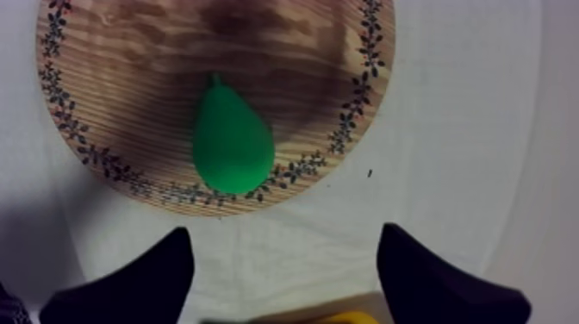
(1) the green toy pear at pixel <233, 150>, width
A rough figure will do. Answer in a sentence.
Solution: The width across the green toy pear at pixel <233, 150> works out to 7 cm.
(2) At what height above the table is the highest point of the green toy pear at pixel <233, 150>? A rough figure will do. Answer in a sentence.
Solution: The top of the green toy pear at pixel <233, 150> is 6 cm above the table.
